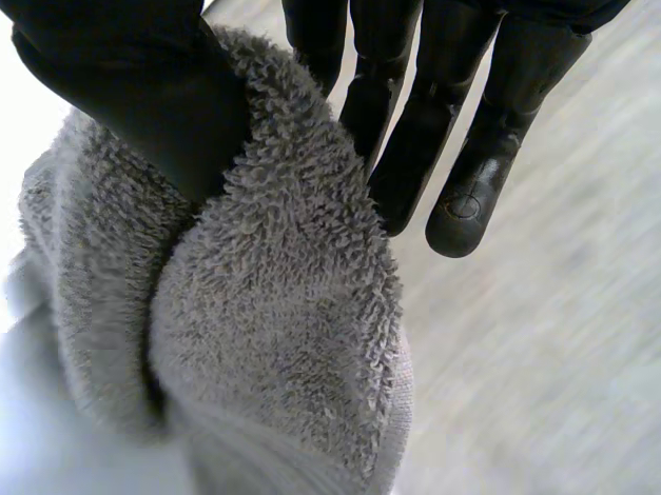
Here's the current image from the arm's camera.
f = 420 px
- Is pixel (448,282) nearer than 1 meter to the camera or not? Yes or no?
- yes
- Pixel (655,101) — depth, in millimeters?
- 522 millimeters
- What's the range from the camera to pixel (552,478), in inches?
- 19.5 inches
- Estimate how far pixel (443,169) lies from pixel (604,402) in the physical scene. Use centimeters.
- 35.4 centimeters
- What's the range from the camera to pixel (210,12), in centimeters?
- 81.2 centimeters
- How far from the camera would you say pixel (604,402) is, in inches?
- 19.3 inches
